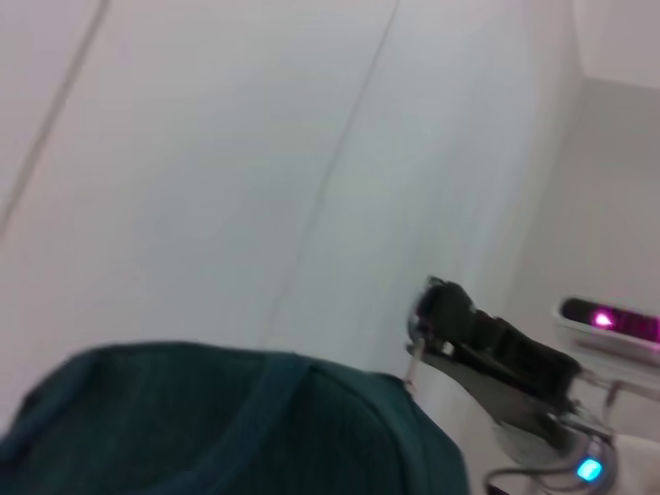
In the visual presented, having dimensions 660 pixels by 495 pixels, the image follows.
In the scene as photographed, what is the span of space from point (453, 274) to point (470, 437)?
48.1cm

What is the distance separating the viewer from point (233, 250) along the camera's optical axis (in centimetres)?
64.7

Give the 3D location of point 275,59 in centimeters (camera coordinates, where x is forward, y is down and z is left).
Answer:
(62.7, -19.0, 4.7)

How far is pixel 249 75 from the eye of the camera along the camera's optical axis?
599 millimetres

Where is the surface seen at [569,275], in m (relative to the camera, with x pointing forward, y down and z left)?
(1.569, 0.063, -0.610)

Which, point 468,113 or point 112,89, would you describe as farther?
point 468,113

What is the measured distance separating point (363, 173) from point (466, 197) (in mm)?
410

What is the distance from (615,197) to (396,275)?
2.850 ft

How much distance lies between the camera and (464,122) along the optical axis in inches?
42.96

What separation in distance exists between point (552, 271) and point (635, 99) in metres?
0.512

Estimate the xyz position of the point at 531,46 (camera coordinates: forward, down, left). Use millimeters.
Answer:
(1268, -408, -416)

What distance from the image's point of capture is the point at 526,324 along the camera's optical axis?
1560 millimetres

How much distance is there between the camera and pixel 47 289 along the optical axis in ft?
1.579

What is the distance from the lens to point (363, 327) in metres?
0.957

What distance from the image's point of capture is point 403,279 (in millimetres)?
1036

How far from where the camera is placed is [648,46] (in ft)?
5.513

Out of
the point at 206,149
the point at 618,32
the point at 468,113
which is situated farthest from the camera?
the point at 618,32

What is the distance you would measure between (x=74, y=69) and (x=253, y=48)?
0.633 feet

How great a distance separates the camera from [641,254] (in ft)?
5.008

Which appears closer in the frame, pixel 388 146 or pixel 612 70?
pixel 388 146

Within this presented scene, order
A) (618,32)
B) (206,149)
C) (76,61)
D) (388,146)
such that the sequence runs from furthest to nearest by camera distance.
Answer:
(618,32) > (388,146) > (206,149) > (76,61)

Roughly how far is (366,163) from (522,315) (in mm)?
897

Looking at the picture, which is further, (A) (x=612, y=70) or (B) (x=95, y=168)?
(A) (x=612, y=70)
